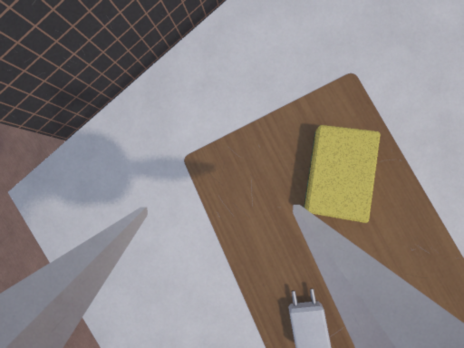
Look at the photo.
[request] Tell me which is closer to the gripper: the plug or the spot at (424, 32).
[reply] Closest is the plug.
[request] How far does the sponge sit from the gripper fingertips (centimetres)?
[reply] Roughly 14.3 centimetres.
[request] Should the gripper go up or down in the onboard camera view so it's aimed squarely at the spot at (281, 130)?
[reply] Camera frame says up.
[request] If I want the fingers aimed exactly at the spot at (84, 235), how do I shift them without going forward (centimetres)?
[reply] 17.9 centimetres left and 9.1 centimetres down, then it's aligned.
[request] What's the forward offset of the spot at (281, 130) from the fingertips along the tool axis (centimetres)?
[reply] Estimated 13.0 centimetres.
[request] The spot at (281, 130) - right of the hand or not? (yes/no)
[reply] yes
